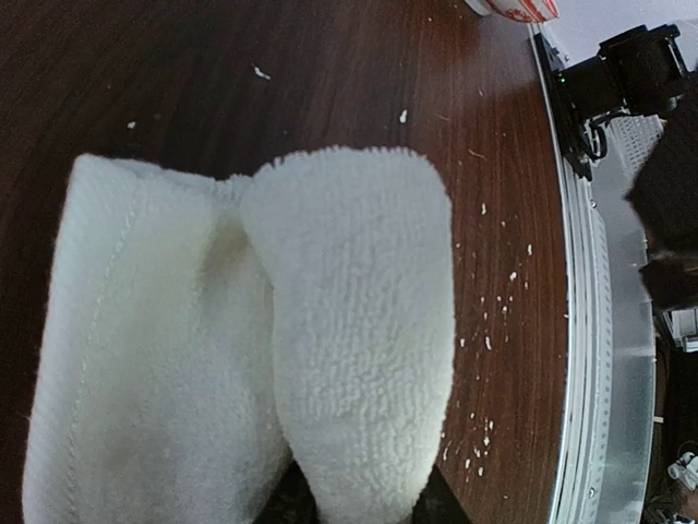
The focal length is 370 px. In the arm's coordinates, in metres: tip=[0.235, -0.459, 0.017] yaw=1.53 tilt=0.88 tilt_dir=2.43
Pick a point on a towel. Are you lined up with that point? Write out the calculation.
Towel: pixel (243, 324)
Going straight down, the gripper lands at: (333, 452)
Offset right in the image: about -0.035 m
Offset up in the image: about 0.037 m
Image right, in the arm's axes = (cos(yaw), sin(yaw)) = (cos(1.53), sin(1.53)) = (0.041, 0.999)
Image up, in the arm's axes = (-sin(yaw), cos(yaw)) = (-0.999, 0.041)
Move = offset right * image right + offset up * image up = -0.035 * (0.041, 0.999) + 0.037 * (-0.999, 0.041) = (-0.038, -0.033) m
New position = tip + move = (0.235, -0.459) + (-0.038, -0.033) = (0.197, -0.492) m
Length of the move = sqrt((-0.038)^2 + (-0.033)^2) = 0.050 m
Lined up (within 0.02 m)? 0.050 >= 0.02, so no
